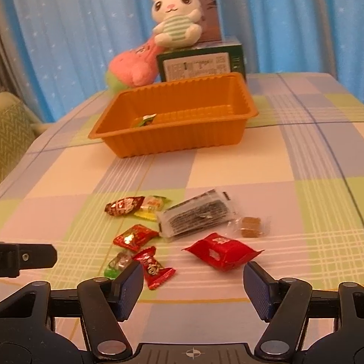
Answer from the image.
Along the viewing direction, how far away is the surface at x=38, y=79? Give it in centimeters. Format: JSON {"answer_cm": 133.6}
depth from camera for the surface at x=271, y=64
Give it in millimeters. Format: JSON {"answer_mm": 883}
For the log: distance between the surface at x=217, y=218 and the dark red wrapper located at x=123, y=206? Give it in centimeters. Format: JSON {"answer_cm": 12.1}
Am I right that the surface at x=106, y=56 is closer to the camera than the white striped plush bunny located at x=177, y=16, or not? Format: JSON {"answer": false}
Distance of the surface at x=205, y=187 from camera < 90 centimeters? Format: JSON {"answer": true}
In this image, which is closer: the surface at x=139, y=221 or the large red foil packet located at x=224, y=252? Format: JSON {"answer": "large red foil packet located at x=224, y=252"}
